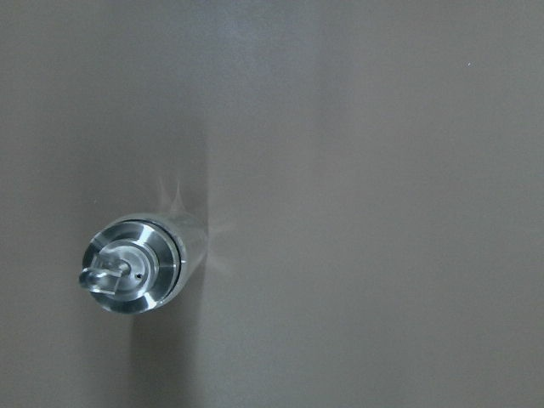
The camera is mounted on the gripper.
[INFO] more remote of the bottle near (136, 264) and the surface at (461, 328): The surface at (461, 328)
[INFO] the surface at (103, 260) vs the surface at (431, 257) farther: The surface at (431, 257)
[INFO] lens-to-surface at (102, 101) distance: 373 mm
